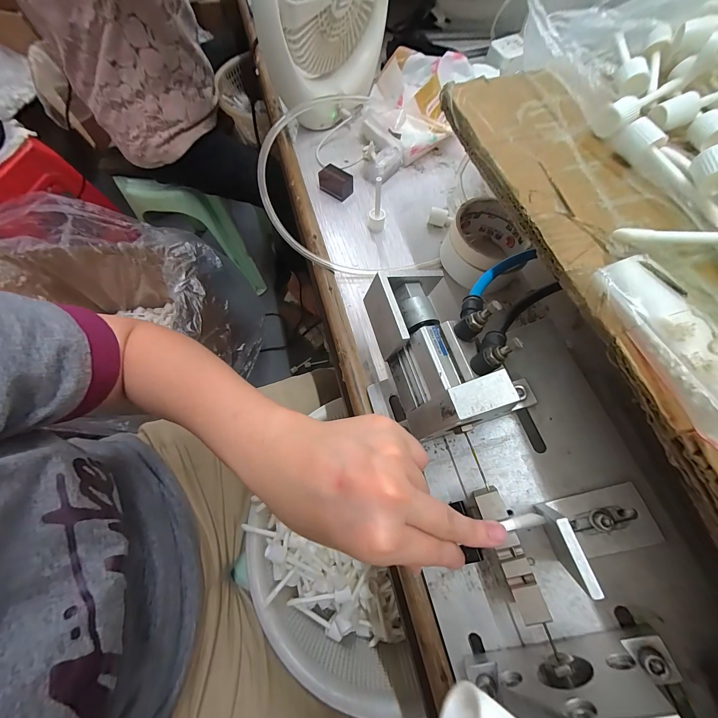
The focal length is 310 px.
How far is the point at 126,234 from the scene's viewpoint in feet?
2.460

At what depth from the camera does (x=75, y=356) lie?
20.5cm

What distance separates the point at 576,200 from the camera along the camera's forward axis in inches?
7.63

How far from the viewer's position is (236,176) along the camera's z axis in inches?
28.27

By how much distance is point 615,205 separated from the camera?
19.1cm

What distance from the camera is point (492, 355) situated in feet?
0.614

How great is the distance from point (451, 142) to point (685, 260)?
363 millimetres

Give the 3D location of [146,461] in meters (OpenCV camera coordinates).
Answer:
(-0.244, 0.118, 0.355)

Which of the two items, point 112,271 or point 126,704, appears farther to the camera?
point 112,271

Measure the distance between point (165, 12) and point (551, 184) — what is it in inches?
30.70

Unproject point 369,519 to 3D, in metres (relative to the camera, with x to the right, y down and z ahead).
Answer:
(0.005, 0.072, 0.138)

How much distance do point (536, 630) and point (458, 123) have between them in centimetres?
35.9

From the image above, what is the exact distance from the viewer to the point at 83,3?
482mm

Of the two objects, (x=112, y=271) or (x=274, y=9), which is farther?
(x=112, y=271)

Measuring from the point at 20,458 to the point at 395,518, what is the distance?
21.5cm

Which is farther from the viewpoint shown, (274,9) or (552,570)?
(274,9)

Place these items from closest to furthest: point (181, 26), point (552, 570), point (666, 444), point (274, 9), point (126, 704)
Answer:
point (666, 444), point (552, 570), point (126, 704), point (274, 9), point (181, 26)

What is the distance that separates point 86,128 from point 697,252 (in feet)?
4.978

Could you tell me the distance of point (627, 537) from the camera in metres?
0.190

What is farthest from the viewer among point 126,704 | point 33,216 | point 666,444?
point 33,216

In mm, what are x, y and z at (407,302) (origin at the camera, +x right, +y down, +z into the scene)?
(38, -44, 244)

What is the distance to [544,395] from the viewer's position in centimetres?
23.1

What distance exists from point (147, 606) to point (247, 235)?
4.383 feet
